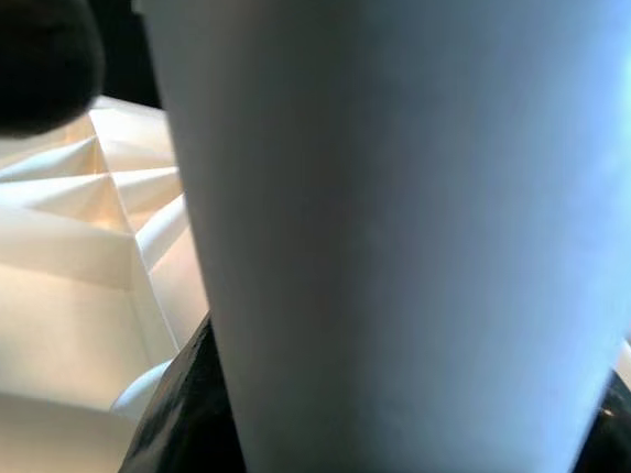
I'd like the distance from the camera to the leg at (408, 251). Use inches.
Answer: 1.9 inches
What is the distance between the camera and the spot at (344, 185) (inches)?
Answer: 1.9 inches
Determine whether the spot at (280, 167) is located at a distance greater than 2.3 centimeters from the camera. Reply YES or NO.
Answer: YES
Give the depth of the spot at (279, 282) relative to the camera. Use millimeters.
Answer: 54 millimeters
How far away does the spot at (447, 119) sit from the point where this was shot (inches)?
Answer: 1.7 inches
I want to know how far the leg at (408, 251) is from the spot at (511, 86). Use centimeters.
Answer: 2.0 centimeters
